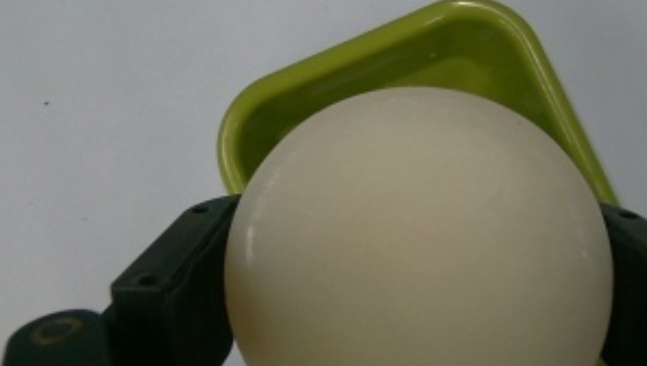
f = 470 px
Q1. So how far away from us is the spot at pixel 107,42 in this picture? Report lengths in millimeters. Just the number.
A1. 176

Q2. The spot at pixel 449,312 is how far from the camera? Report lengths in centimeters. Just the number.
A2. 7.1

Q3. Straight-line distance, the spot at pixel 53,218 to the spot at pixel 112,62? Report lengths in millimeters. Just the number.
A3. 59

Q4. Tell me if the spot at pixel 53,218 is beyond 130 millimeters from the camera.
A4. Yes.

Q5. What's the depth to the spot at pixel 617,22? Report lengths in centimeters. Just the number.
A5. 14.7

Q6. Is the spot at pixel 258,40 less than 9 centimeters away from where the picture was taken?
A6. No.

